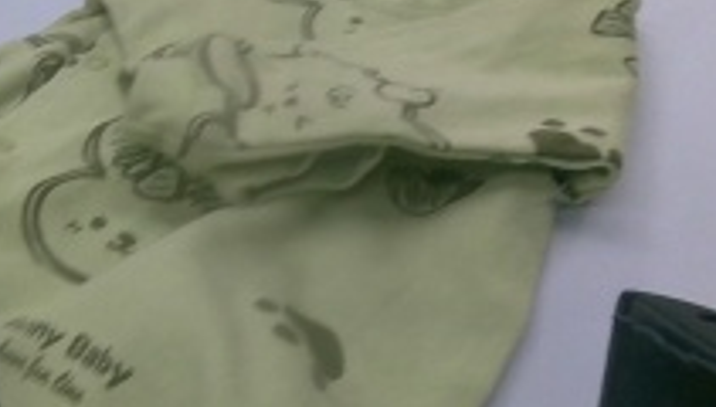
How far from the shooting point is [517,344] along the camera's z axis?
0.200 metres

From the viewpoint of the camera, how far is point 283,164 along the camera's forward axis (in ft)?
0.715

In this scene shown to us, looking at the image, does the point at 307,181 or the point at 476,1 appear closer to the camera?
the point at 307,181

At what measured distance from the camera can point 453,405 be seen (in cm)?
17.9

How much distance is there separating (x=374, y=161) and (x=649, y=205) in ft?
0.280

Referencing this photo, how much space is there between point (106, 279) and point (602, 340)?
130 mm

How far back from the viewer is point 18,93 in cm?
27.1

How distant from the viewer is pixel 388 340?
193mm

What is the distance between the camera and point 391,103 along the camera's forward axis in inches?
8.92

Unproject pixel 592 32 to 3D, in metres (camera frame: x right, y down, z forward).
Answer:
(0.077, -0.057, 0.274)

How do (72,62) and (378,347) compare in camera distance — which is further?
(72,62)

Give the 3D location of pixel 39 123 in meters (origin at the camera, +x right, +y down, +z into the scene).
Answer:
(-0.115, -0.029, 0.255)

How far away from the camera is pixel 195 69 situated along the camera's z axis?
0.230 metres

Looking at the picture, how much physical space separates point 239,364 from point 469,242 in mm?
85

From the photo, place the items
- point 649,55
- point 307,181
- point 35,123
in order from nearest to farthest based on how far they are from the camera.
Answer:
point 307,181
point 35,123
point 649,55

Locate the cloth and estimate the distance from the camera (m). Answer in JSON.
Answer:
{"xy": [222, 296], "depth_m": 0.178}

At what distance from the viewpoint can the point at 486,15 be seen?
28.8 cm

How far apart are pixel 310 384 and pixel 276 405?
14mm
